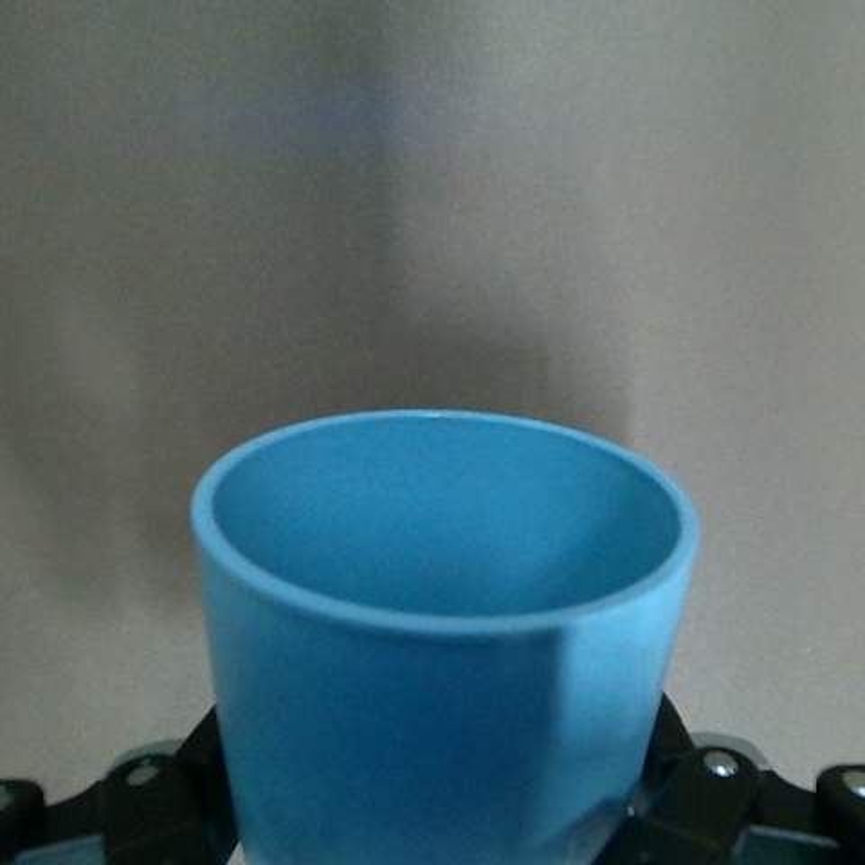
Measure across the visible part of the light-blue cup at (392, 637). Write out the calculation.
Physical size ≈ 6.8 cm
Edge pixels: (209, 637), (673, 637)
Size in the image = 673 - 209 = 464 px
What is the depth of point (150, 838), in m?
0.09
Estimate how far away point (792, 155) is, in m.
0.17
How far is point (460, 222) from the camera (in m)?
0.16
